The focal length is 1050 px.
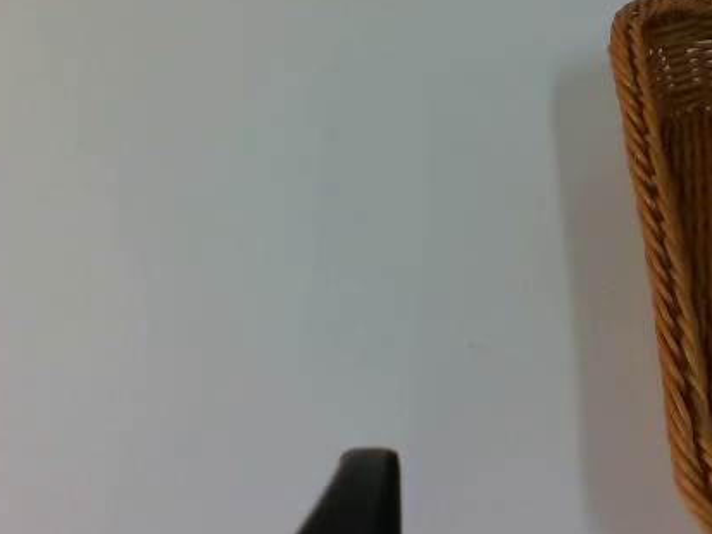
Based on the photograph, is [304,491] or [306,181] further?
[306,181]

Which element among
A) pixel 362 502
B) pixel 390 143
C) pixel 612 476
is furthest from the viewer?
pixel 390 143

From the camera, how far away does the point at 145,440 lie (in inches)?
17.77

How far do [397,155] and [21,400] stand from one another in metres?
0.213

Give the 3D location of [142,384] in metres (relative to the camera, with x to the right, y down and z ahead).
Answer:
(-0.092, 0.051, 0.468)

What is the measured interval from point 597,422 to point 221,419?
0.158 metres

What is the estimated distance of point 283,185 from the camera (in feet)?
1.759

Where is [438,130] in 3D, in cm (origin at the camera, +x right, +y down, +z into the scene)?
(4.4, -7.2, 55.4)

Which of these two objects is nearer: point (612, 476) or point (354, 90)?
point (612, 476)

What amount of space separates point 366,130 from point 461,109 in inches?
2.08

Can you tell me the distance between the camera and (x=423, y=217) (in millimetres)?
517

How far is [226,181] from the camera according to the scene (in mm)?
540

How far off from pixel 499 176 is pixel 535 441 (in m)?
0.152

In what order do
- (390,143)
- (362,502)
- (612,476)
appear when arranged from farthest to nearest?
(390,143)
(612,476)
(362,502)

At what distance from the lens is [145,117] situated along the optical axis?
57.2cm

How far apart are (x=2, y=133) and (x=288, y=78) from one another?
15.2 cm

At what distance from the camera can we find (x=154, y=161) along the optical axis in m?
0.552

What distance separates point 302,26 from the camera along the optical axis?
2.017ft

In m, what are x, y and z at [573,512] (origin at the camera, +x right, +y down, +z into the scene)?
(0.086, 0.097, 0.418)

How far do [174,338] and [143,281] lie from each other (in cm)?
3.7

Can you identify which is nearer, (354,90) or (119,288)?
(119,288)

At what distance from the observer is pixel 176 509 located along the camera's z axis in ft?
1.417

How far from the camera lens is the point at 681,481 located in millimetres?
358
